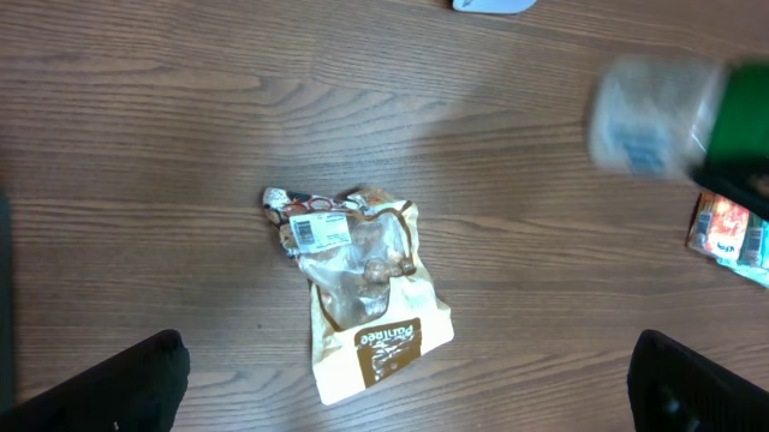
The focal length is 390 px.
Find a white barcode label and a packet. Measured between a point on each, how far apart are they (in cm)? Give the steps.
White barcode label: pixel (319, 228), depth ≈ 34.6 cm
Packet: pixel (380, 316), depth ≈ 37.0 cm
Offset in the image plane ≈ 9.9 cm
Depth offset = 37.0 − 34.6 = 2.4 cm
Total distance = √(offset in the image plane² + depth offset²) = √(9.9² + 2.4²) = 10.2 cm
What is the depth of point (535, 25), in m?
0.427
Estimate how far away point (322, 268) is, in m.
0.365
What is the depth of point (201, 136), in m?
0.355
